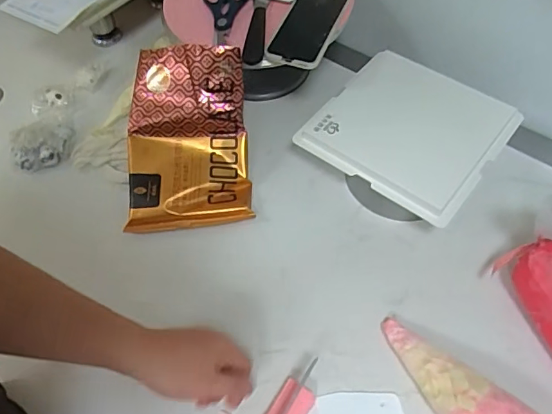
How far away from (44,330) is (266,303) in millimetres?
284

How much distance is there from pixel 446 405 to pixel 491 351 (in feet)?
0.393

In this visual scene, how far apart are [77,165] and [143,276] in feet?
0.740

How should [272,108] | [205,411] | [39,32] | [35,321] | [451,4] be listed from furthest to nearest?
[39,32], [272,108], [451,4], [205,411], [35,321]

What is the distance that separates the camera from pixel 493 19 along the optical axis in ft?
2.311

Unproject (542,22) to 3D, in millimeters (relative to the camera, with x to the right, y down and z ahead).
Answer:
(359, -250, 657)

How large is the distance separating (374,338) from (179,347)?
25.5 cm

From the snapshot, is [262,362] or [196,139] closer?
[262,362]

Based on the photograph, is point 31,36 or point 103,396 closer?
point 103,396

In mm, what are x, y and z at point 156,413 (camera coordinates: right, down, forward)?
(-138, 238, 551)

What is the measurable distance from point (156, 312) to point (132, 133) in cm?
26.6

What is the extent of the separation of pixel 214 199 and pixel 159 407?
0.287 m

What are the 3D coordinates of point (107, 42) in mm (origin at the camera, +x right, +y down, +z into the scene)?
(-333, -324, 930)

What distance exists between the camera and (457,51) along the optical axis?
80.1 cm

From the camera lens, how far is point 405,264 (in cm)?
64.9

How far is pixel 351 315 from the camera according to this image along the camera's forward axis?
61.7 cm

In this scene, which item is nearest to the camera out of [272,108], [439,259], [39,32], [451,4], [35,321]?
[35,321]

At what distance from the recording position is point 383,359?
0.584 m

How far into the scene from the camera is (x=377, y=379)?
57.0 centimetres

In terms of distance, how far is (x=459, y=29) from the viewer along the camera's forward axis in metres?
0.761

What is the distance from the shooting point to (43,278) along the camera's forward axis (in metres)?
0.418

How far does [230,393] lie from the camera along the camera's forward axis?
1.643 feet
